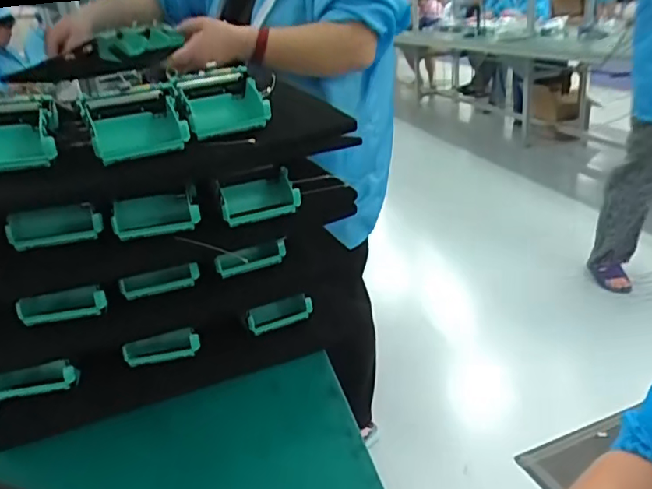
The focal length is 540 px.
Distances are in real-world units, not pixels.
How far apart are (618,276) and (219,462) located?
7.547 ft

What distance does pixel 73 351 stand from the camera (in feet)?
1.602

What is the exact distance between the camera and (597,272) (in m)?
2.302

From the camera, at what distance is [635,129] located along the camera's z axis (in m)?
1.997

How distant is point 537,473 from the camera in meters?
1.358

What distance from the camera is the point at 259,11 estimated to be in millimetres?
1067

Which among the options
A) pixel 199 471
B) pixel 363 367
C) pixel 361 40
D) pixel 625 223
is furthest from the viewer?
pixel 625 223

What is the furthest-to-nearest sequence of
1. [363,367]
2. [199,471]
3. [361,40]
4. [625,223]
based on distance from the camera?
[625,223], [363,367], [361,40], [199,471]

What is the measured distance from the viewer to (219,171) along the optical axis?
476 mm

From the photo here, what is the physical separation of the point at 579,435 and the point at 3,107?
4.784 feet

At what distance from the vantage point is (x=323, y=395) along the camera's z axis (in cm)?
48.5

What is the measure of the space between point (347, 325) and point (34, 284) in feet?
3.034

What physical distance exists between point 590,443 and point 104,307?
133.4cm

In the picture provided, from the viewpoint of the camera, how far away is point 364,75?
1085 mm

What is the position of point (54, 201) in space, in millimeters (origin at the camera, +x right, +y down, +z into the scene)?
(-213, -34, 431)

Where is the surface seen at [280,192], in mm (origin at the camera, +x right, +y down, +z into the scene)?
(-42, -49, 510)

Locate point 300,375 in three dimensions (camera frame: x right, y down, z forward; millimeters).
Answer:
(-24, 123, 505)

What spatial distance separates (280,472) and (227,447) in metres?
0.049

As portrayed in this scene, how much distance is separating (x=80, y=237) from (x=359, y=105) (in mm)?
913

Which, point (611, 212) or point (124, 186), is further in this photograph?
point (611, 212)

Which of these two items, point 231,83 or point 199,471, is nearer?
point 199,471

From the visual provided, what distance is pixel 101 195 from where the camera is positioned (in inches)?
17.42

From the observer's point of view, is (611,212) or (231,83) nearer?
(231,83)
